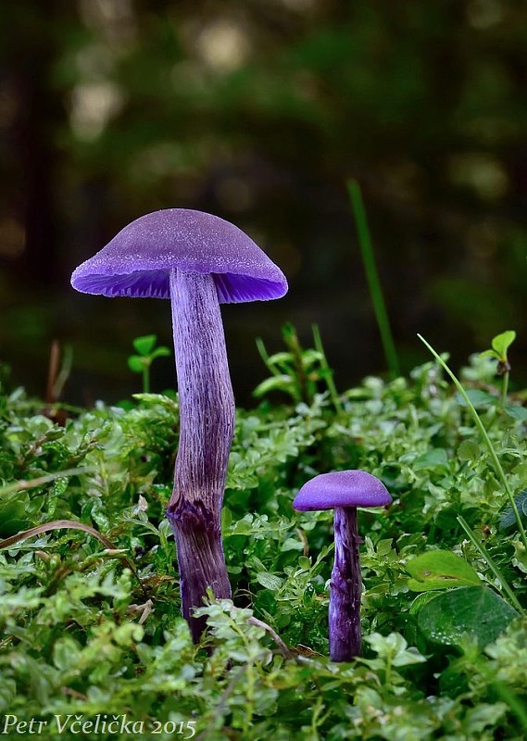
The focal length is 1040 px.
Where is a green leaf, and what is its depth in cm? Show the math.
Pixel: (465, 616)
Opposite edges: (417, 621), (515, 610)
Size in the image = √((515 − 417)² + (621 − 610)²) = 99 px
Real size ≈ 1.5 cm
Depth = focal length × real size / size in the image = 1040 × 1.5 / 99 = 15.8 cm
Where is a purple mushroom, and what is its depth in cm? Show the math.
Pixel: (201, 360)
Opposite edges: (179, 208), (197, 638)
Size in the image = √((197 − 179)² + (638 − 208)²) = 430 px
Real size ≈ 6.9 cm
Depth = focal length × real size / size in the image = 1040 × 6.9 / 430 = 16.7 cm
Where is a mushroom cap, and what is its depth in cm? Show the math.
Pixel: (182, 253)
Opposite edges: (79, 266), (279, 268)
Size in the image = √((279 − 79)² + (268 − 266)²) = 200 px
Real size ≈ 3.1 cm
Depth = focal length × real size / size in the image = 1040 × 3.1 / 200 = 16.1 cm
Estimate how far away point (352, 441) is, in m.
0.23
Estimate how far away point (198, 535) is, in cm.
16.4
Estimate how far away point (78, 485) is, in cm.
20.2
